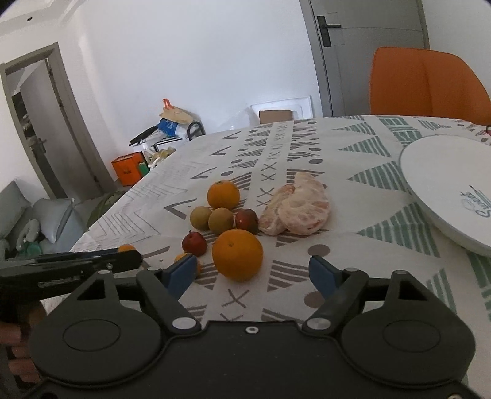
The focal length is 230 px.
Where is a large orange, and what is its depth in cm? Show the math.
Position in the image: (236, 251)
Edge pixels: (216, 240), (259, 269)
Apparent span = √((259 − 216)² + (269 − 240)²) = 52 px
Real span ≈ 4.1 cm
Depth = focal length × real span ÷ apparent span = 230 × 4.1 ÷ 52 = 18.1 cm
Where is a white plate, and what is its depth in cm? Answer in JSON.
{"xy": [445, 173], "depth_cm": 19.7}
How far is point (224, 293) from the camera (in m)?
0.176
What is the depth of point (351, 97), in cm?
138.9
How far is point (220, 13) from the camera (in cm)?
123.6
